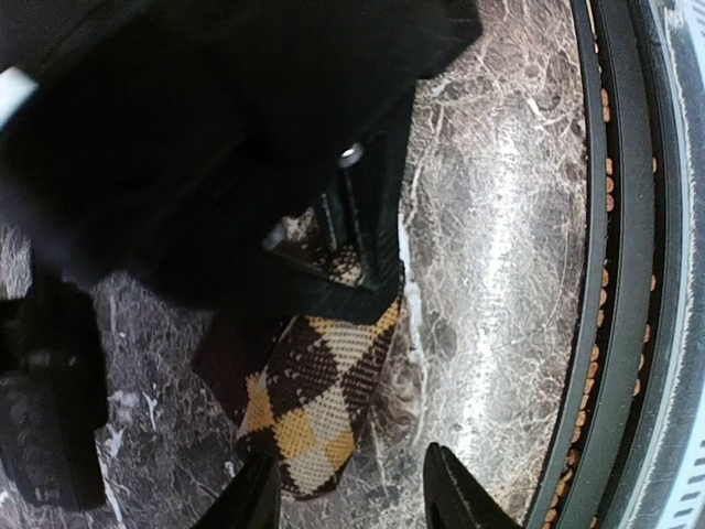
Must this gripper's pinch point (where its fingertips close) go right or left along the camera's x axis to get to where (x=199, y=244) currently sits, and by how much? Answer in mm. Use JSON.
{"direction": "left", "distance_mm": 25}

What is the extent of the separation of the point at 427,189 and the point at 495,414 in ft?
0.315

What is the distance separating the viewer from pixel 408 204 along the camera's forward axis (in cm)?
14.5

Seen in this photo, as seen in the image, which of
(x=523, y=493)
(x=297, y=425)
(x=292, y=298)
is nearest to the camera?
(x=292, y=298)

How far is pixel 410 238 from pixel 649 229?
115mm

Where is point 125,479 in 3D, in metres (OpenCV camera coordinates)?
(-0.114, 0.112, 0.152)

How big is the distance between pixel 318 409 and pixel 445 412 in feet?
0.195

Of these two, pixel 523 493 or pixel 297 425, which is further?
pixel 523 493

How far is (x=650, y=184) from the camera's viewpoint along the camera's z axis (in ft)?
0.439

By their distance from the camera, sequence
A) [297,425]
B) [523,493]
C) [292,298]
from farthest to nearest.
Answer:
[523,493], [297,425], [292,298]

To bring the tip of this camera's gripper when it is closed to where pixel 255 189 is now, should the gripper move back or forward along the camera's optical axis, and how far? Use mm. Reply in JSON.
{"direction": "back", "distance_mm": 35}

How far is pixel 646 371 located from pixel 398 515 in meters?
0.133

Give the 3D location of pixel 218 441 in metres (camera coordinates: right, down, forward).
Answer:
(-0.055, 0.078, 0.148)

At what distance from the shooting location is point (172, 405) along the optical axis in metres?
0.151

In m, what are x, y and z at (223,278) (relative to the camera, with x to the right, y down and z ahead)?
(-0.021, 0.002, 0.064)

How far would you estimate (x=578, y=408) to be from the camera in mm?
134

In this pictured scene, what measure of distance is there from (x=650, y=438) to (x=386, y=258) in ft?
0.530

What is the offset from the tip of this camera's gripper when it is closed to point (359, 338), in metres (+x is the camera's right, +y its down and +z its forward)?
(0.003, -0.031, 0.023)

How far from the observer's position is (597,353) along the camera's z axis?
13.5cm

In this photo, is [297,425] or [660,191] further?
[660,191]

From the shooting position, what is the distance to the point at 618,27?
138 mm

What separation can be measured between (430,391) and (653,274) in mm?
120

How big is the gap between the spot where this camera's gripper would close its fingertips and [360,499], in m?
0.068

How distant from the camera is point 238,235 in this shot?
0.061 meters

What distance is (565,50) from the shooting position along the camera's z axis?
0.463 feet

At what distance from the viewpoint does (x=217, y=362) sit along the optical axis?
0.482 feet
